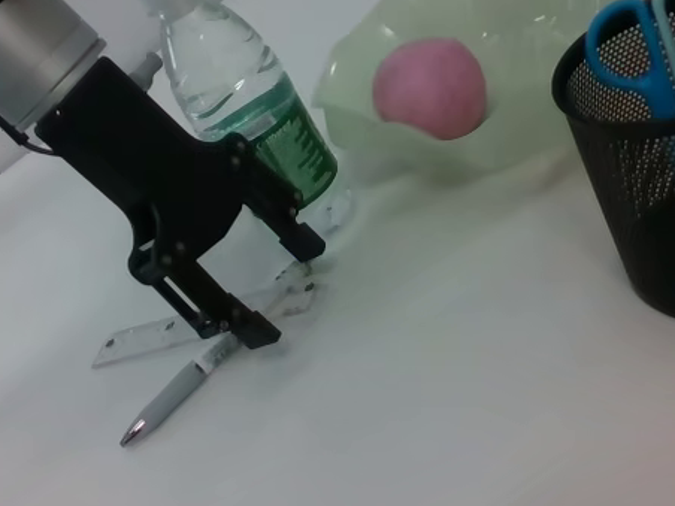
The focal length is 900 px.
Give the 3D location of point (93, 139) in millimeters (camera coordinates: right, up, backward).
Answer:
(-103, 48, -378)

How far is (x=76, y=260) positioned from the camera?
652mm

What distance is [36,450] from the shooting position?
50.6 cm

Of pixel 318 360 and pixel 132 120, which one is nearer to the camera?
pixel 132 120

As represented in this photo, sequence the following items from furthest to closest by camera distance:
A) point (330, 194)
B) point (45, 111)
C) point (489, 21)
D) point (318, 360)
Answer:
point (489, 21) > point (330, 194) > point (318, 360) > point (45, 111)

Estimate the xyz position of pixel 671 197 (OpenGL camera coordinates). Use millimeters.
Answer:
(118, 20, -329)

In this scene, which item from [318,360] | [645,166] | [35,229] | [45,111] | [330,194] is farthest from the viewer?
[35,229]

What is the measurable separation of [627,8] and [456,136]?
0.175 metres

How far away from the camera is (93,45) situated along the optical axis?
0.377 metres

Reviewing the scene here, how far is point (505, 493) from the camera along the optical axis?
0.352 m

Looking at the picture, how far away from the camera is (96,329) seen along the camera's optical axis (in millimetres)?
572

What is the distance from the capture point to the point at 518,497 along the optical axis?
1.142 ft

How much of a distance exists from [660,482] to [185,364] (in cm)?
26.3

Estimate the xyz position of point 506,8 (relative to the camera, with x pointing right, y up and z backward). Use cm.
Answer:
(10.8, 15.7, -58.3)

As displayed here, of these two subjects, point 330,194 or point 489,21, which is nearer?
point 330,194

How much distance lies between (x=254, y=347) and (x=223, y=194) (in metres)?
0.089

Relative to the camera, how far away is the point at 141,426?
1.541 ft

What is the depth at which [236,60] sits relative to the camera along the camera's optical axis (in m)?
0.464

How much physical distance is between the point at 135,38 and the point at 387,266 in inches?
20.56

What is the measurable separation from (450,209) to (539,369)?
0.430ft

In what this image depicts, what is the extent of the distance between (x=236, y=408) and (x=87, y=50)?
19.0cm

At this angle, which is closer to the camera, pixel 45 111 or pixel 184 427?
pixel 45 111

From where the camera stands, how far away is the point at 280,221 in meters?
0.450
